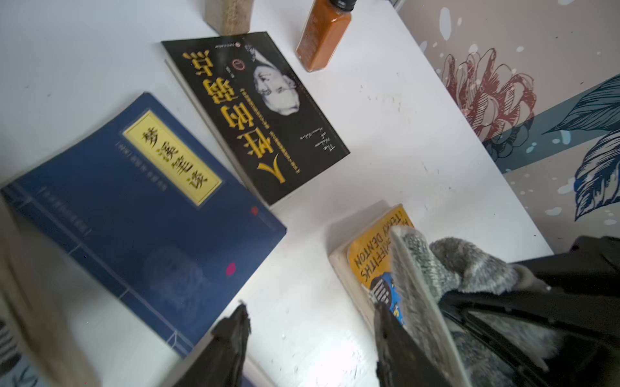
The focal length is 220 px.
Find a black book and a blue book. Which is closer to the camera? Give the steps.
Black book: at (278, 139), depth ~ 27.0 cm
Blue book: at (134, 199), depth ~ 19.4 cm
Depths: 19.4 < 27.0
Answer: blue book
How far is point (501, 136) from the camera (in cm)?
52.0
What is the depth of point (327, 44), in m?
0.306
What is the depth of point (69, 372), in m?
0.150
